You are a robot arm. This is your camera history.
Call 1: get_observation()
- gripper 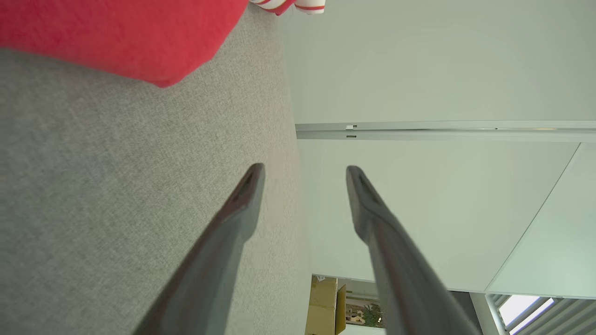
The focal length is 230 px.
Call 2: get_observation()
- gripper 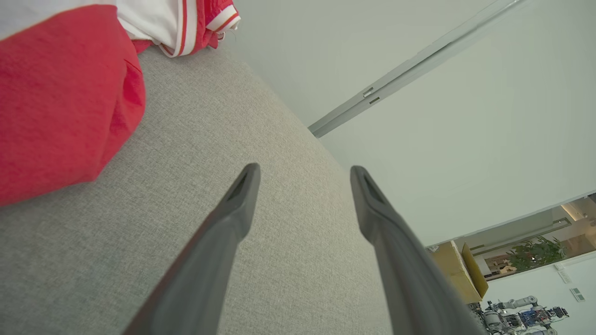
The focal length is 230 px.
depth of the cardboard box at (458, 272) 1032 mm.
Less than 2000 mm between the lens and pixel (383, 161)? Yes.
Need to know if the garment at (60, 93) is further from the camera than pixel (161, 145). No.
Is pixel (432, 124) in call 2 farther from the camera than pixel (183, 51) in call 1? Yes.
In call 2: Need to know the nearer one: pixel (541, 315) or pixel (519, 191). Pixel (519, 191).
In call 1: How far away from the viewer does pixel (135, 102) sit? 108 mm.
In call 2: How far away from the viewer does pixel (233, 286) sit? 173 mm.
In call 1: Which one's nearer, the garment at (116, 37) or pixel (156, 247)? The garment at (116, 37).
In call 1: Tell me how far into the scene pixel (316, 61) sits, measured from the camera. 615 mm.
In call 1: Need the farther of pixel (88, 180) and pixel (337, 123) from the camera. Pixel (337, 123).
